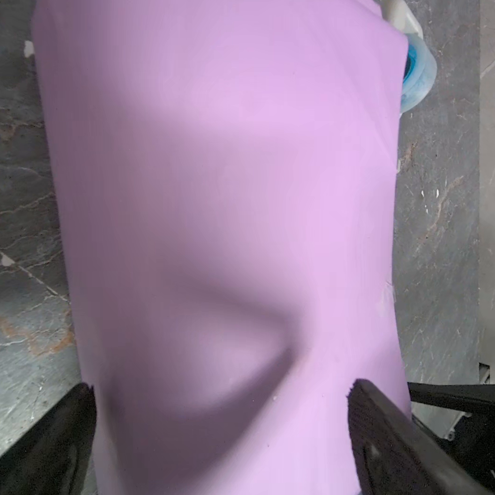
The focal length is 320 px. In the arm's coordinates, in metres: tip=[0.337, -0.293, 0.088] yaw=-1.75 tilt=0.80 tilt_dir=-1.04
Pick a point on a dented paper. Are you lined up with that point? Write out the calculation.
Dented paper: at (222, 200)
Spot straight below the gripper: (124, 339)
Offset right in the picture ≈ -0.005 m (measured parallel to the ground, though from here the point appears right of the landing spot)
Offset up in the picture ≈ 0.056 m
Picture right, in the arm's axes = (cos(yaw), sin(yaw)) = (cos(-1.75), sin(-1.75)) = (-0.178, -0.984)
Picture up, in the arm's axes = (-sin(yaw), cos(yaw)) = (0.984, -0.178)
Move = offset right · picture right + offset up · picture up = -0.005 · (-0.178, -0.984) + 0.056 · (0.984, -0.178) = (0.056, -0.005) m
Goal = tip + move = (0.337, -0.293) + (0.056, -0.005) = (0.393, -0.298) m
Length of the move = √(0.056² + (-0.005)²) = 0.056 m
Lined up (within 0.02 m)? 0.056 ≥ 0.02, so no
